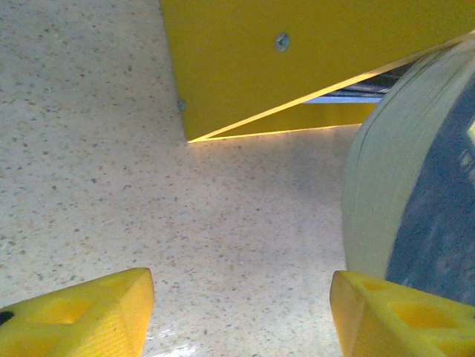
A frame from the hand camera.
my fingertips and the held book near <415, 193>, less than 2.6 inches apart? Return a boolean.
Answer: false
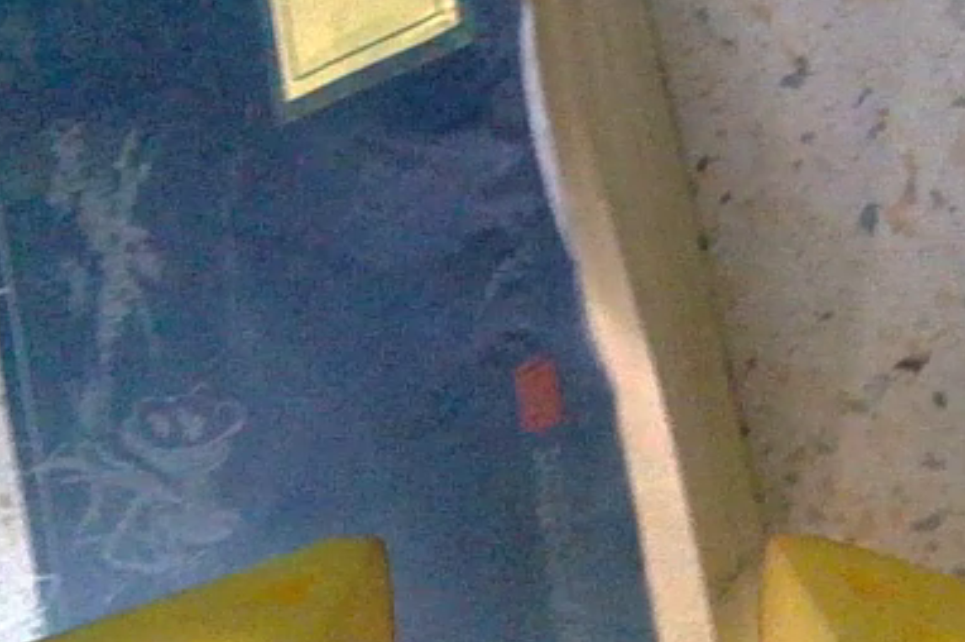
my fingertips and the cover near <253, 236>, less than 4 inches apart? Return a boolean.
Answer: true
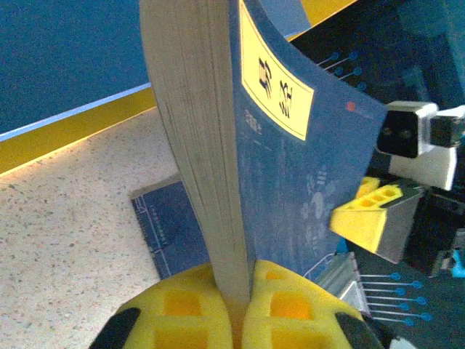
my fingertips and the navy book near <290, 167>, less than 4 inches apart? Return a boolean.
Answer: true
